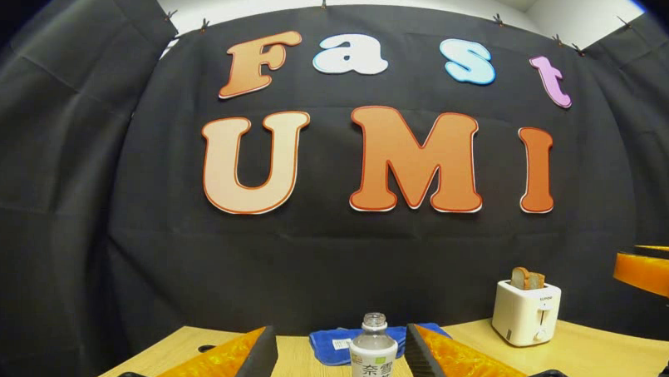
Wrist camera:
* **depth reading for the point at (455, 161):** 69.7 centimetres
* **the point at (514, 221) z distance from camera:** 68.0 centimetres
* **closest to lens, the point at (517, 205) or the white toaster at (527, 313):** the white toaster at (527, 313)
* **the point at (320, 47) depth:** 82.6 centimetres
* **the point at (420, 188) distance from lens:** 67.9 centimetres
